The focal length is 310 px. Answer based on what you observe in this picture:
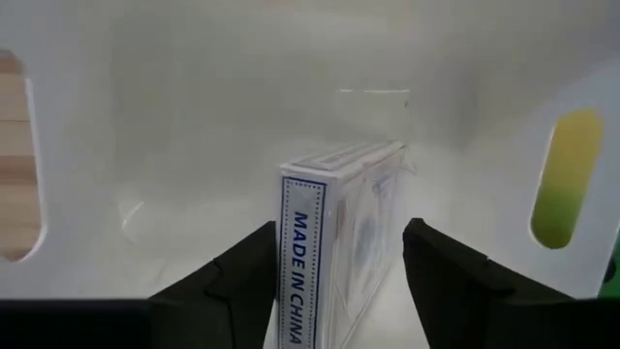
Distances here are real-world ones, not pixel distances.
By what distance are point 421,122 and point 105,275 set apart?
0.181 m

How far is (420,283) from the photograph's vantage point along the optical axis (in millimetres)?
88

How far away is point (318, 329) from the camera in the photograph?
0.089 metres

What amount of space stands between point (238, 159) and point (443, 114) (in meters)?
0.110

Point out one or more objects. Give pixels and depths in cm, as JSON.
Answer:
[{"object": "white card pack", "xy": [325, 241], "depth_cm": 8.3}]

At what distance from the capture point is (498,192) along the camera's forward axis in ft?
0.568

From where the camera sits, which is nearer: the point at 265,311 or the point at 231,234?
the point at 265,311

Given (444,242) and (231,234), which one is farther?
(231,234)

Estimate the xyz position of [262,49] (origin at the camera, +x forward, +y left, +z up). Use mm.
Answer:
(144, 23, 59)

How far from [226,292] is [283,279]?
28 mm

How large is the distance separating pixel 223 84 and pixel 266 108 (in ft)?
0.073

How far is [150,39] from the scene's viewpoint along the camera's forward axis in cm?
13.4

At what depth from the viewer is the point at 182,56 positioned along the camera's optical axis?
13.8 centimetres

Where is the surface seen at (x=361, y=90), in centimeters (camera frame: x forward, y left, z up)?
(15.7, -2.5, 4.3)

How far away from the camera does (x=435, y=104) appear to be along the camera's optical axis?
166 mm

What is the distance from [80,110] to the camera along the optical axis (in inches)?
5.33

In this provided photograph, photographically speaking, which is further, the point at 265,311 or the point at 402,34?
the point at 402,34

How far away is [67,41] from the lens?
0.128 metres
